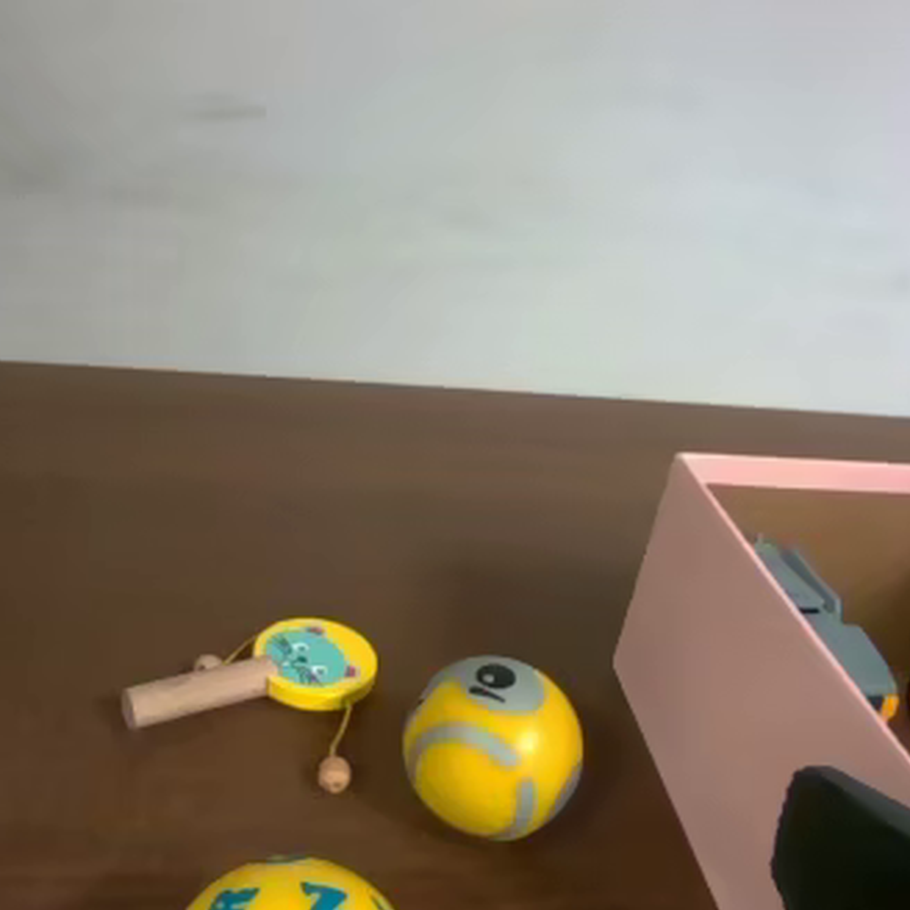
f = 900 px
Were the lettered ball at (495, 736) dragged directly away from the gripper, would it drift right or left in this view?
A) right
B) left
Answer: A
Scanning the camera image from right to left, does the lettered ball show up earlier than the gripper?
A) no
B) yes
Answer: B
